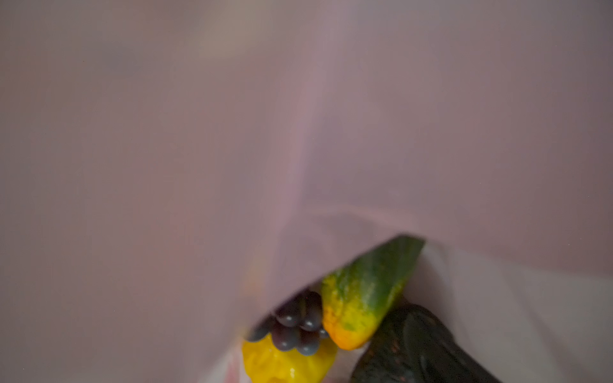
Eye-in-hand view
Of the green-orange mango near (365, 298) and the yellow fruit near (282, 364), which is farther away from the fingertips on the gripper? -> the yellow fruit
is the robot hand on the right or left of the dark avocado near (414, 348) in this shot? -> left
to bring the dark avocado near (414, 348) to the yellow fruit near (282, 364), closer to camera or farther from camera? -> farther
